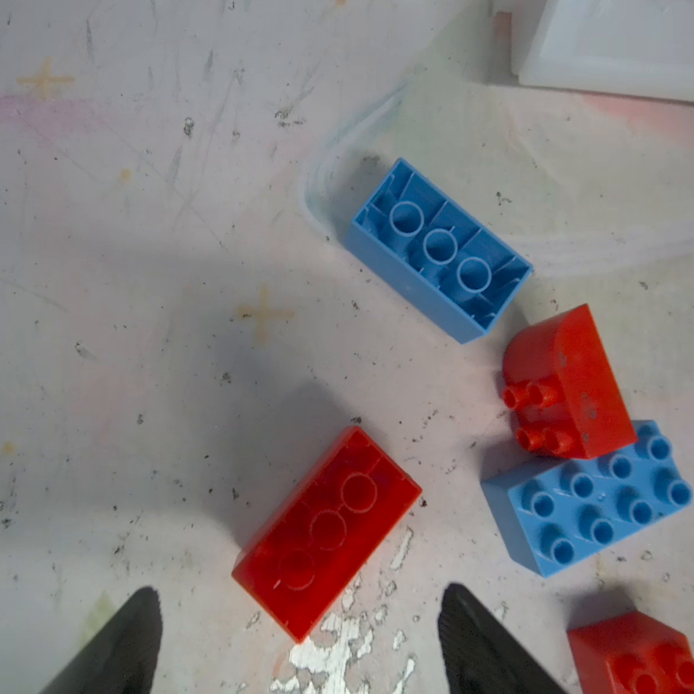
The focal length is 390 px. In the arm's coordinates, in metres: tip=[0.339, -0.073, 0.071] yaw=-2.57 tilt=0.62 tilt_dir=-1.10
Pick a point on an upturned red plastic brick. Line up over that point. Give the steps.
Upturned red plastic brick: pixel (328, 532)
Where the gripper would land: (291, 546)
Error right in the picture ≈ 0.013 m
Error up in the picture ≈ 0.005 m
Picture right, in the arm's axes = (cos(yaw), sin(yaw)) = (cos(-2.57), sin(-2.57)) = (-0.841, -0.541)
Picture up, in the arm's axes = (-sin(yaw), cos(yaw)) = (0.541, -0.841)
Move = error right × picture right + error up × picture up = 0.013 × (-0.841, -0.541) + 0.005 × (0.541, -0.841) = (-0.008, -0.011) m
Target = tip + move = (0.339, -0.073) + (-0.008, -0.011) = (0.331, -0.084) m
Length of the move = √((-0.008)² + (-0.011)²) = 0.014 m
Already lined up (within 0.02 m)? 0.014 < 0.02, so yes
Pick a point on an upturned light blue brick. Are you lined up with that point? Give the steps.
Upturned light blue brick: pixel (439, 249)
Where the gripper would land: (291, 546)
Error right in the picture ≈ 0.059 m
Error up in the picture ≈ 0.103 m
Picture right, in the arm's axes = (cos(yaw), sin(yaw)) = (cos(-2.57), sin(-2.57)) = (-0.841, -0.541)
Picture up, in the arm's axes = (-sin(yaw), cos(yaw)) = (0.541, -0.841)
Move = error right × picture right + error up × picture up = 0.059 × (-0.841, -0.541) + 0.103 × (0.541, -0.841) = (0.006, -0.119) m
Target = tip + move = (0.339, -0.073) + (0.006, -0.119) = (0.345, -0.192) m
Length of the move = √(0.006² + (-0.119)²) = 0.119 m
Lined up (within 0.02 m)? 0.119 ≥ 0.02, so no
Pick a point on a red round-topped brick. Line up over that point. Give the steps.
Red round-topped brick: pixel (565, 383)
Where the gripper would land: (291, 546)
Error right in the picture ≈ 0.097 m
Error up in the picture ≈ 0.052 m
Picture right, in the arm's axes = (cos(yaw), sin(yaw)) = (cos(-2.57), sin(-2.57)) = (-0.841, -0.541)
Picture up, in the arm's axes = (-sin(yaw), cos(yaw)) = (0.541, -0.841)
Move = error right × picture right + error up × picture up = 0.097 × (-0.841, -0.541) + 0.052 × (0.541, -0.841) = (-0.053, -0.096) m
Target = tip + move = (0.339, -0.073) + (-0.053, -0.096) = (0.286, -0.169) m
Length of the move = √((-0.053)² + (-0.096)²) = 0.110 m
Already lined up (within 0.02 m)? 0.110 ≥ 0.02, so no
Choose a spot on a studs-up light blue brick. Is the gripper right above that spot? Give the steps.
Studs-up light blue brick: pixel (584, 499)
Where the gripper would land: (291, 546)
Error right in the picture ≈ 0.106 m
Error up in the picture ≈ 0.014 m
Picture right, in the arm's axes = (cos(yaw), sin(yaw)) = (cos(-2.57), sin(-2.57)) = (-0.841, -0.541)
Picture up, in the arm's axes = (-sin(yaw), cos(yaw)) = (0.541, -0.841)
Move = error right × picture right + error up × picture up = 0.106 × (-0.841, -0.541) + 0.014 × (0.541, -0.841) = (-0.082, -0.069) m
Target = tip + move = (0.339, -0.073) + (-0.082, -0.069) = (0.257, -0.142) m
Length of the move = √((-0.082)² + (-0.069)²) = 0.107 m
Lined up (within 0.02 m)? 0.107 ≥ 0.02, so no
